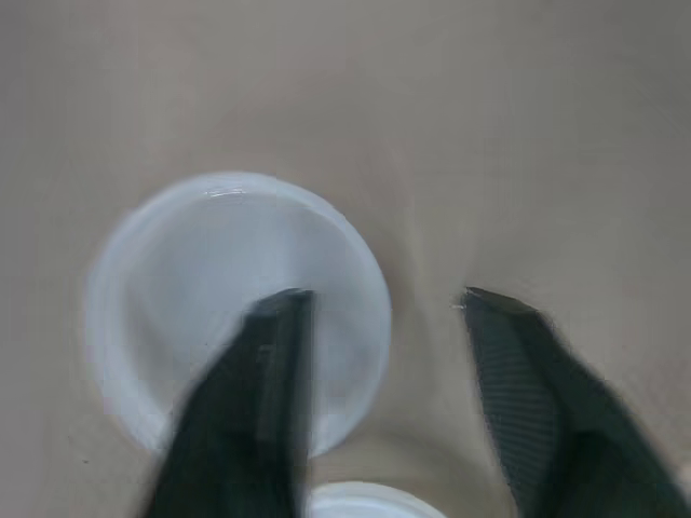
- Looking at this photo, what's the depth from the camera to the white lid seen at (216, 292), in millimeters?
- 102 millimeters
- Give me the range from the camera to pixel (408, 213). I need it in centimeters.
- 9.9 centimeters
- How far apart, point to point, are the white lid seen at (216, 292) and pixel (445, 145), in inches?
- 2.5 inches
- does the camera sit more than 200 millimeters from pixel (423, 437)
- no
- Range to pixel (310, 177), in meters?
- 0.098 meters
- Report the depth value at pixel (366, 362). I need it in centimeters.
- 10.1 centimeters
